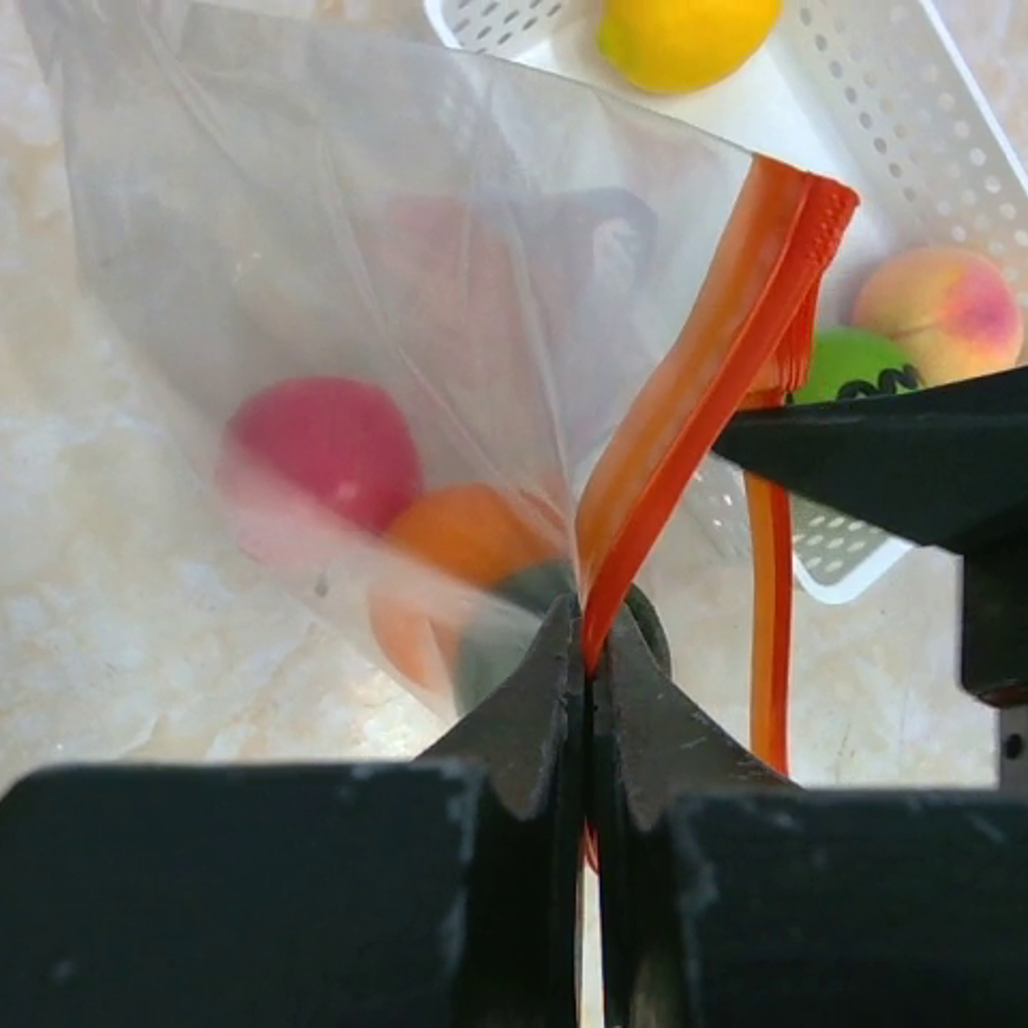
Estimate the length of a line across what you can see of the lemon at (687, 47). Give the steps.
True size ≈ 7.3 cm
Endpoints: (598, 47), (757, 47)
Size in the image = 757 − 598 = 159 px
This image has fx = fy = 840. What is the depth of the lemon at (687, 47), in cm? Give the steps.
Depth = focal length × true size ÷ size in the image = 840 × 7.3 ÷ 159 = 38.6 cm
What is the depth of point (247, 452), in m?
0.342
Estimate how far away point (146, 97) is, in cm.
34.6
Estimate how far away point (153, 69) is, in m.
0.346
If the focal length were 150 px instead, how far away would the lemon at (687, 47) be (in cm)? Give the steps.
Depth = focal length × true size ÷ size in the image = 150 × 7.3 ÷ 159 = 6.9 cm
